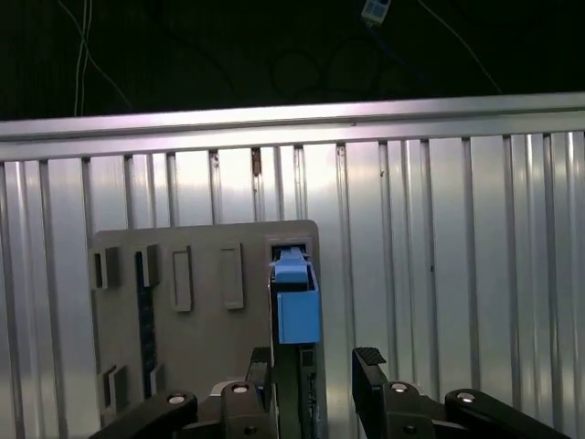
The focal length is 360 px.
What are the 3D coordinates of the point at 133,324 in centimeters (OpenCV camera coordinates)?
(-14.4, 9.3, 33.3)

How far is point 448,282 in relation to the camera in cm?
34.7

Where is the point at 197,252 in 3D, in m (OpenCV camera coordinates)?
(-0.084, 0.027, 0.331)

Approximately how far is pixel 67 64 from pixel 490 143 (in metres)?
1.299

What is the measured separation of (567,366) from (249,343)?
0.309 meters

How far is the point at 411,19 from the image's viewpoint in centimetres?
116.6

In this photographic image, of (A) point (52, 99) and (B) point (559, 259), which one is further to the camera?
(A) point (52, 99)

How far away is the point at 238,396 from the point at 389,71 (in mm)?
1241

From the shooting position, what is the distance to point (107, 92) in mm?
1161

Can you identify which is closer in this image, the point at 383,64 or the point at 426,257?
the point at 426,257

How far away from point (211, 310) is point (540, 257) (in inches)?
12.54

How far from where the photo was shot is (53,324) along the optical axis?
341 millimetres

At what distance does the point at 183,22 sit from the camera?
115.5 centimetres

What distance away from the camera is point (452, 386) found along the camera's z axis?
1.142 feet

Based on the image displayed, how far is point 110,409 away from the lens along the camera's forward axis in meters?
0.313

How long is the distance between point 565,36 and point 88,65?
1.563 metres

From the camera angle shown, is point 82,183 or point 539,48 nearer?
point 82,183

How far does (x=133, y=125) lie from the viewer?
13.27 inches

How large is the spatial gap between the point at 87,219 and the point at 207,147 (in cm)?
13.2

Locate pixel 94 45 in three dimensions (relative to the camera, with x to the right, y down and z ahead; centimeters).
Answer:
(-63.1, -57.5, 115.6)

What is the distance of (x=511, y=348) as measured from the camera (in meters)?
0.351
